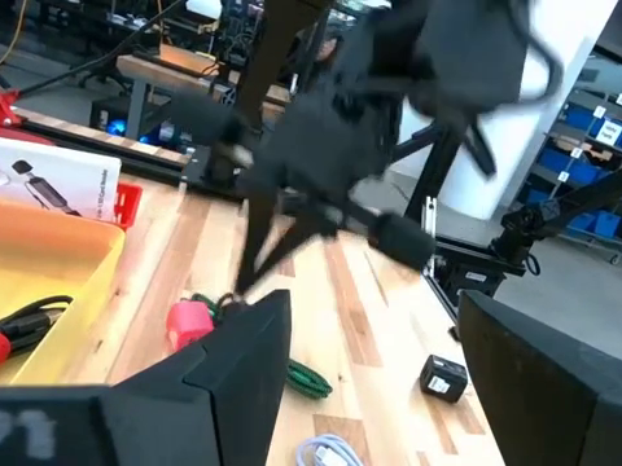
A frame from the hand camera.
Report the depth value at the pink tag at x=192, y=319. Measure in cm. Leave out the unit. 38
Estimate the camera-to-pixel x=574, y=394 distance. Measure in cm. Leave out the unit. 6
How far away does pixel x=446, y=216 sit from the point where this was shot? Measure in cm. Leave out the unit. 403
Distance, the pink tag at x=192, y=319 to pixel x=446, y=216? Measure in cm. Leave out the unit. 393
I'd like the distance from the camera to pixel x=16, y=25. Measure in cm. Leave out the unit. 398
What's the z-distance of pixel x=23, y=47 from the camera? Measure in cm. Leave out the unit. 398
